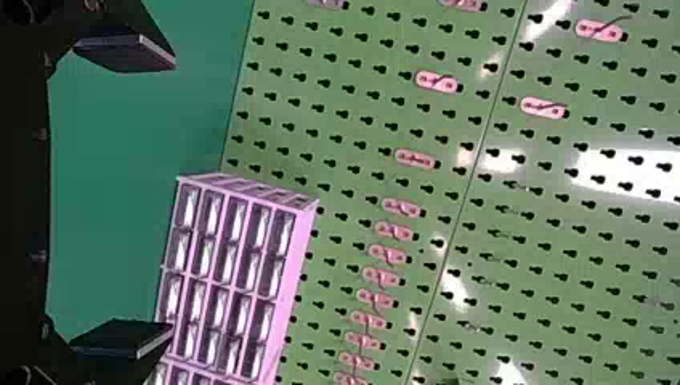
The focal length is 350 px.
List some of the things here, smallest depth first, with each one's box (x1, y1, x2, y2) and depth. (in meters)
- pink drawer organizer: [148, 173, 318, 385], 0.585 m
- pink pegboard hook: [576, 16, 630, 42], 0.604 m
- pink pegboard hook: [520, 96, 568, 120], 0.640 m
- pink pegboard hook: [415, 71, 459, 95], 0.656 m
- green metal pegboard: [223, 0, 680, 383], 0.660 m
- pink pegboard hook: [395, 149, 438, 170], 0.682 m
- pink pegboard hook: [382, 197, 422, 218], 0.691 m
- pink pegboard hook: [375, 221, 414, 241], 0.704 m
- pink pegboard hook: [369, 244, 407, 265], 0.707 m
- pink pegboard hook: [362, 266, 401, 287], 0.715 m
- pink pegboard hook: [358, 289, 396, 308], 0.722 m
- pink pegboard hook: [350, 311, 388, 329], 0.731 m
- pink pegboard hook: [345, 332, 382, 350], 0.737 m
- pink pegboard hook: [338, 351, 377, 371], 0.743 m

